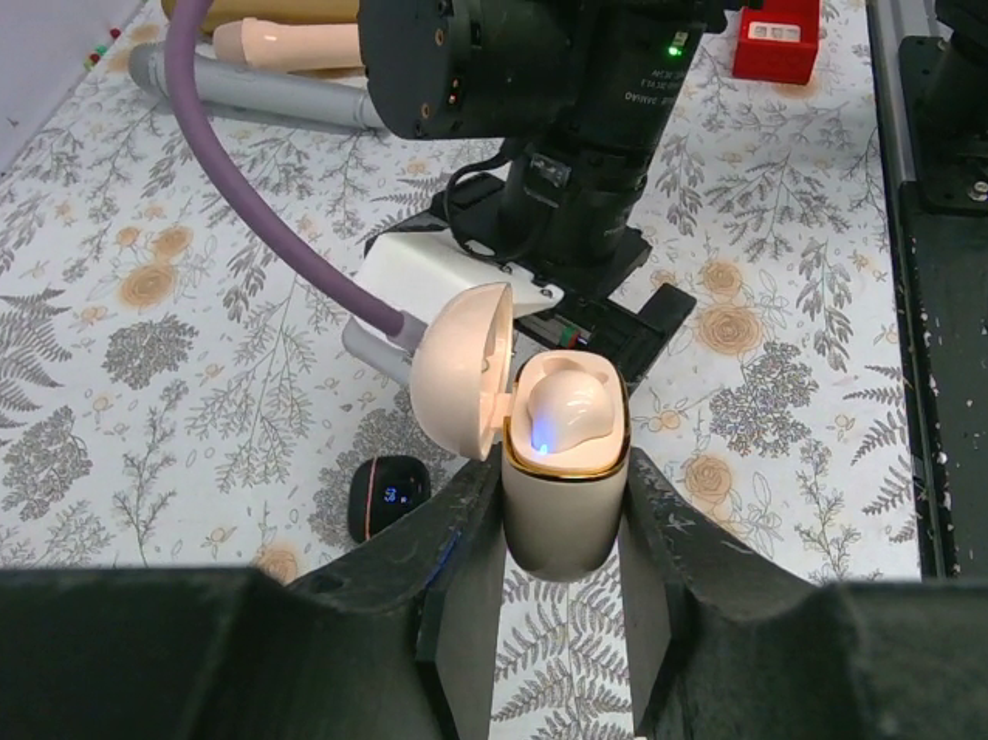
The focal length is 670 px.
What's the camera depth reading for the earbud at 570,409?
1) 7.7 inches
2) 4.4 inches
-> 2) 4.4 inches
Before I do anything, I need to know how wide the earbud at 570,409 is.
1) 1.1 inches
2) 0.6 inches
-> 2) 0.6 inches
